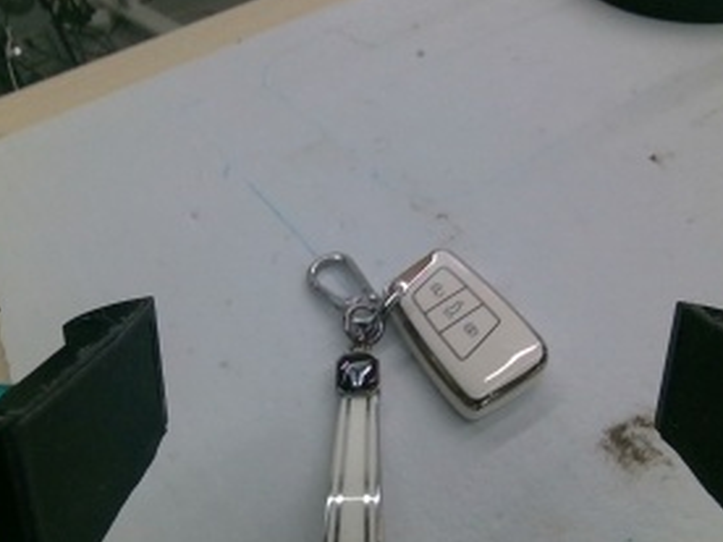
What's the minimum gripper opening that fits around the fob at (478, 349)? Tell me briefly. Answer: 4.1 centimetres, roughly.
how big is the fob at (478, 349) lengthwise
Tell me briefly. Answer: Around 6.5 centimetres, longest side.
